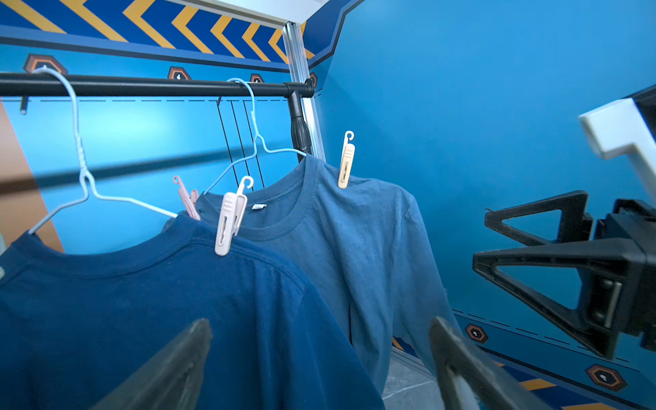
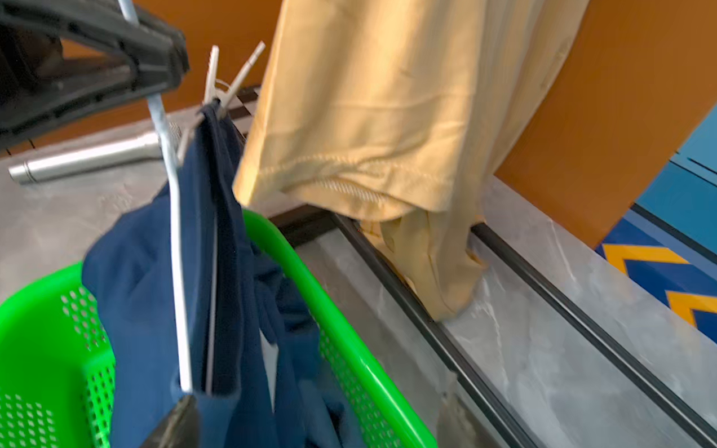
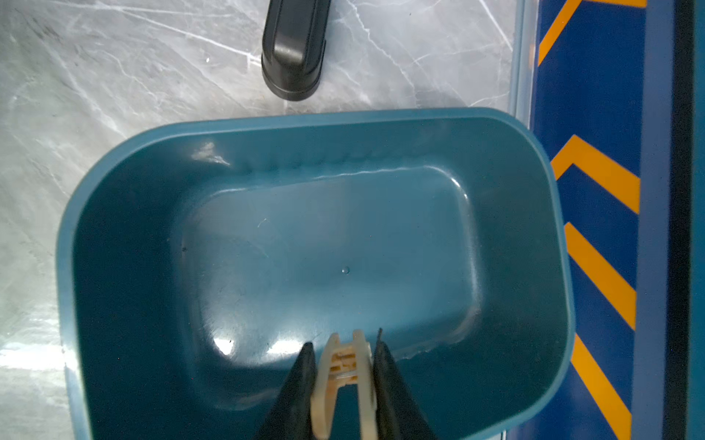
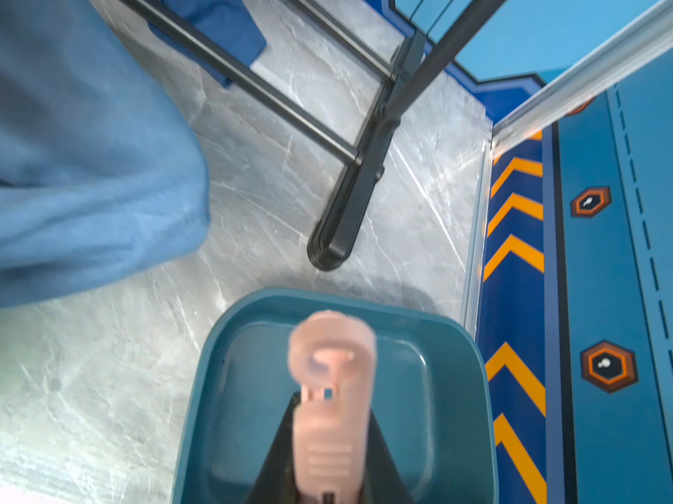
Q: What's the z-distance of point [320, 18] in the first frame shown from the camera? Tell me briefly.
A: Around 635 mm.
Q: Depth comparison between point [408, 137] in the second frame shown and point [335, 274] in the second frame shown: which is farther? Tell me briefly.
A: Point [335, 274] in the second frame shown lies farther out.
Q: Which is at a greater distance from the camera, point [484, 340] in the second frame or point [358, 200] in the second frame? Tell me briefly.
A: It would be point [484, 340] in the second frame.
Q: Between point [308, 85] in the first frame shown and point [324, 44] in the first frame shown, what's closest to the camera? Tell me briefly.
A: Closer: point [308, 85] in the first frame shown
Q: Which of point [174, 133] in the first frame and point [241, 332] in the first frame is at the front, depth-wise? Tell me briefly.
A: That would be point [241, 332] in the first frame.
